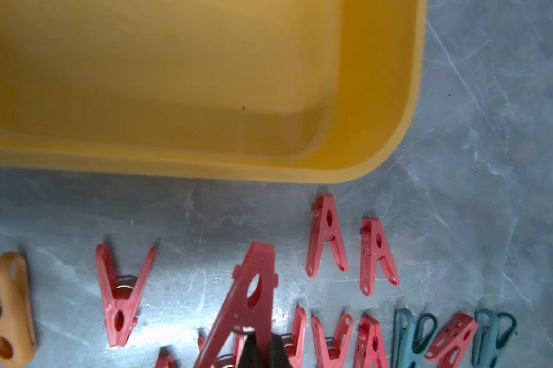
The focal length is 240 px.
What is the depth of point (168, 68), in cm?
14.7
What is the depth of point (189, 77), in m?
0.15
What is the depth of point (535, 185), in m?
0.25
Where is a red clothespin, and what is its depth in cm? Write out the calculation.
Location: (452, 342)
Opposite edges: (436, 336), (465, 352)
Span in the image = √((465 − 436)² + (352 − 336)²) = 33 px
True span ≈ 2.8 cm
Depth = focal length × true span ÷ span in the image = 240 × 2.8 ÷ 33 = 20.4 cm
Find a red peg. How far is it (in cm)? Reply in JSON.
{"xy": [375, 243], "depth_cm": 18.5}
